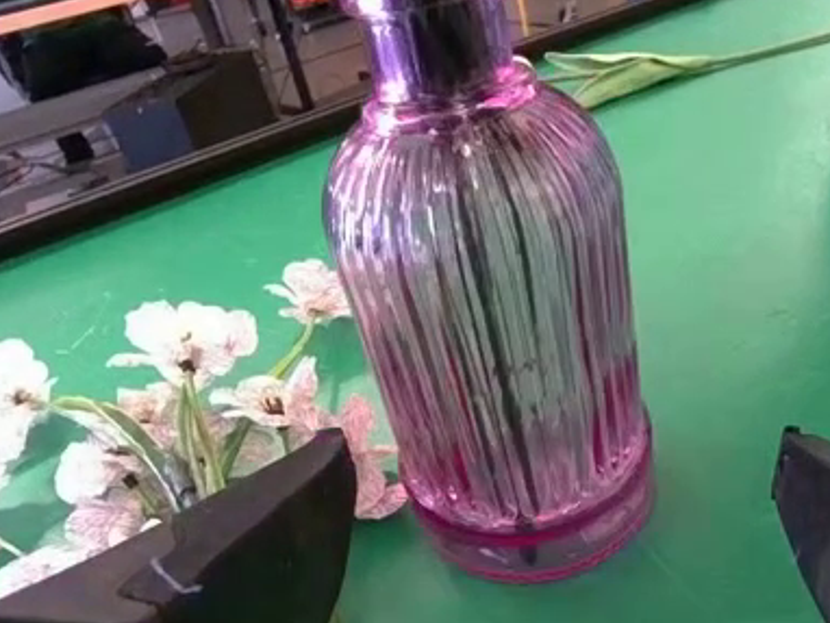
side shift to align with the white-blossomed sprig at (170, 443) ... 0.100 m to the left
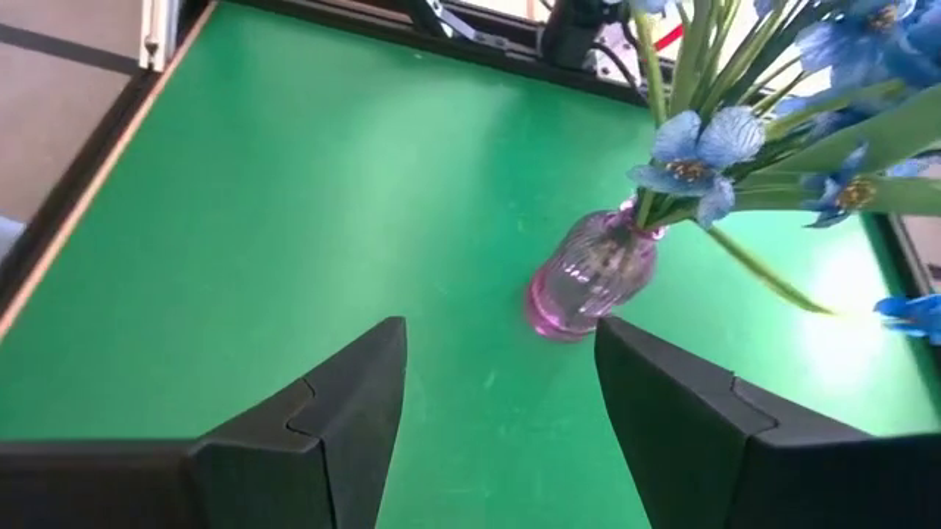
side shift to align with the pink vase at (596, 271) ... 0.070 m to the right
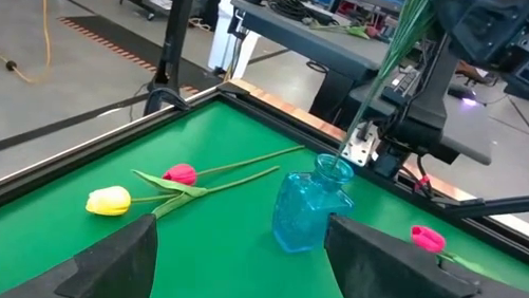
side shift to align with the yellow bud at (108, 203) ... 0.131 m to the left
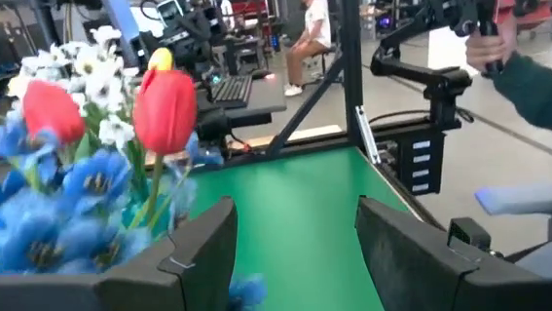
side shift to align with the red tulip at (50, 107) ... 0.161 m to the left
